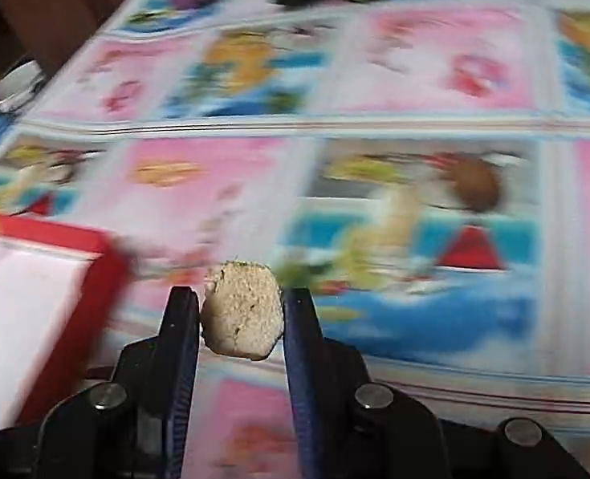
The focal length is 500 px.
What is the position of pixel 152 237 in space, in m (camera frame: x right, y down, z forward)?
(-0.081, 0.000, 0.276)

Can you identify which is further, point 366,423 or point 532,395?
point 532,395

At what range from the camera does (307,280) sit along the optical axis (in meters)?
0.229

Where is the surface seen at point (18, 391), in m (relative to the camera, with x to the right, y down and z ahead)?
(-0.141, 0.085, 0.223)

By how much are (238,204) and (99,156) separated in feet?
0.472

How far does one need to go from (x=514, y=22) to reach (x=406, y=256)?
20.9cm

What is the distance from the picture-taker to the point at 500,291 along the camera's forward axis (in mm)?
197

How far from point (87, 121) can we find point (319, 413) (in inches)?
14.99

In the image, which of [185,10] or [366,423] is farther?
[185,10]

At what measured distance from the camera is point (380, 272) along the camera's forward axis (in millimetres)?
220

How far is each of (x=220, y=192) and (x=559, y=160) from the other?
0.189 meters

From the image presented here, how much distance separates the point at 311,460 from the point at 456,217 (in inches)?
6.75

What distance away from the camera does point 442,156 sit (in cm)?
25.1

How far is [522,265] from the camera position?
0.655 feet

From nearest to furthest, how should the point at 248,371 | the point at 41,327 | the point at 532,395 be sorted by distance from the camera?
the point at 532,395
the point at 248,371
the point at 41,327

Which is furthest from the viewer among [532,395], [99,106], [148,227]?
[99,106]

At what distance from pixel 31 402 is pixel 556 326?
0.739 feet

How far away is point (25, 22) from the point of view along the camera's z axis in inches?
55.72

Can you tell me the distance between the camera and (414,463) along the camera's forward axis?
0.069 metres

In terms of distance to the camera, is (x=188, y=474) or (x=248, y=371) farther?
(x=248, y=371)

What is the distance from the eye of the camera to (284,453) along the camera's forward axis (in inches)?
7.10

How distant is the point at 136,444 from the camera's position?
0.073m

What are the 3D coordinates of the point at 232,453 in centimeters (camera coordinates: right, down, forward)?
(-2.3, 8.7, 18.5)
